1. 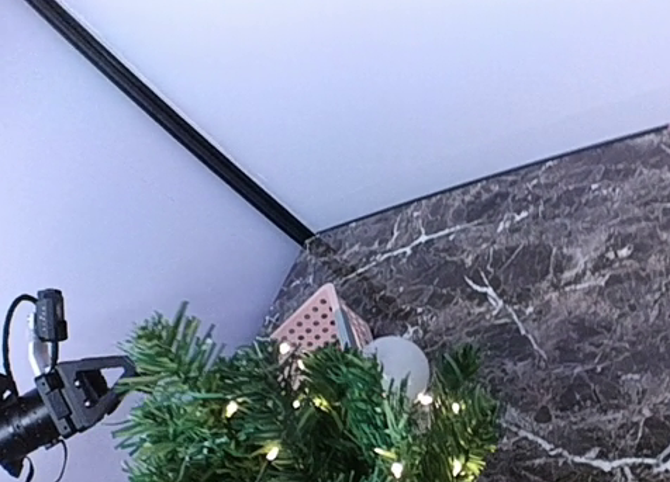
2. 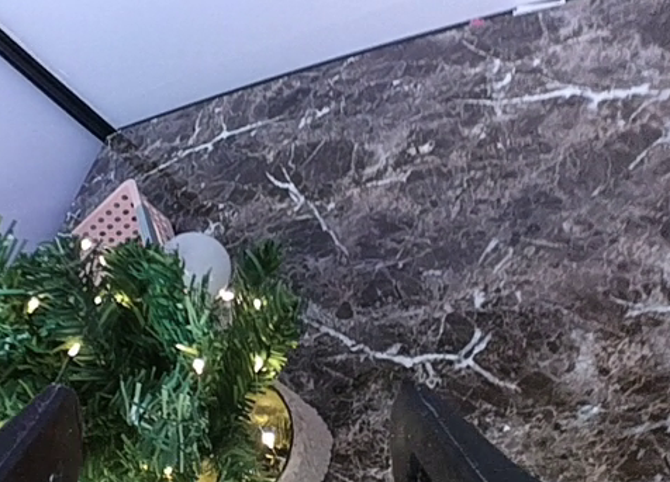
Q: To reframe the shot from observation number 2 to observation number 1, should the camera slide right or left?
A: Left
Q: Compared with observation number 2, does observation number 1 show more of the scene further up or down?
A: Up
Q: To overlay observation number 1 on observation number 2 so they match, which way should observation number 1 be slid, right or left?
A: Left
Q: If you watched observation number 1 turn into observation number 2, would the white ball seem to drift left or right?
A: Left
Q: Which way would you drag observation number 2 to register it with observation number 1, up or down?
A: Down
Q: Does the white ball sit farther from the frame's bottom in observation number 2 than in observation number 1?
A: Yes
